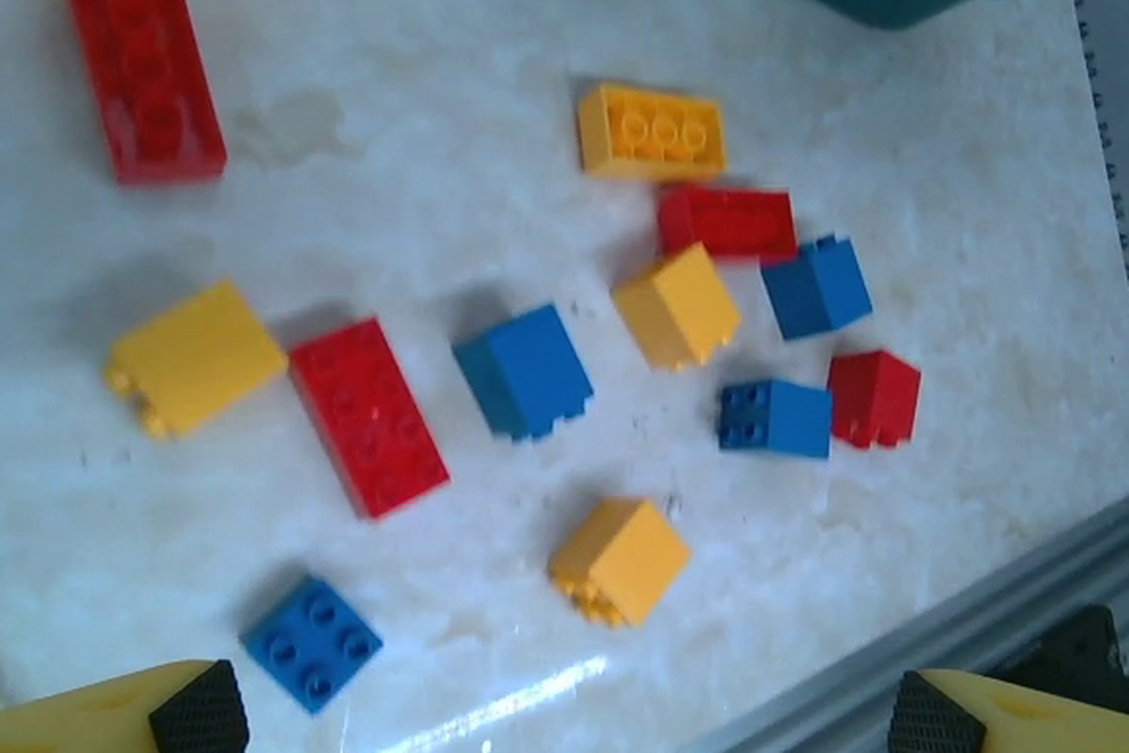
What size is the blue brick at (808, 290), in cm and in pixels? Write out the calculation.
True size ≈ 4.4 cm
Endpoints: (771, 304), (861, 272)
Size in the image = √((861 − 771)² + (304 − 272)²) = 96 px
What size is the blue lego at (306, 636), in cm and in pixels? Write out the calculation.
True size ≈ 3.3 cm
Endpoints: (277, 607), (350, 680)
Size in the image = √((350 − 277)² + (680 − 607)²) = 103 px
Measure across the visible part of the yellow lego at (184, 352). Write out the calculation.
True size ≈ 3.1 cm
Endpoints: (161, 315), (222, 410)
Size in the image = √((222 − 161)² + (410 − 315)²) = 113 px
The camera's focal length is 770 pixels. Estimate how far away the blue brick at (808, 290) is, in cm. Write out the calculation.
Distance from the camera = focal length × true size / size in the image = 770 × 4.4 / 96 = 35.3 cm
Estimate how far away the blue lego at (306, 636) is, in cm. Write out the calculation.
Distance from the camera = focal length × true size / size in the image = 770 × 3.3 / 103 = 24.7 cm
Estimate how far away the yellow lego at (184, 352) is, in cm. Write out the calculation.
Distance from the camera = focal length × true size / size in the image = 770 × 3.1 / 113 = 21.1 cm
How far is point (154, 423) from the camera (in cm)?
21.8
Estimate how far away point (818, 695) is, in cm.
38.0
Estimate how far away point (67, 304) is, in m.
0.232
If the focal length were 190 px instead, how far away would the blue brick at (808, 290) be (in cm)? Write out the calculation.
Distance from the camera = focal length × true size / size in the image = 190 × 4.4 / 96 = 8.7 cm
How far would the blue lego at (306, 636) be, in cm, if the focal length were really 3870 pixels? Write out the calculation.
Distance from the camera = focal length × true size / size in the image = 3870 × 3.3 / 103 = 124.0 cm
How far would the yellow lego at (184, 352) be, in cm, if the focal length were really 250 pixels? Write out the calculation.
Distance from the camera = focal length × true size / size in the image = 250 × 3.1 / 113 = 6.9 cm
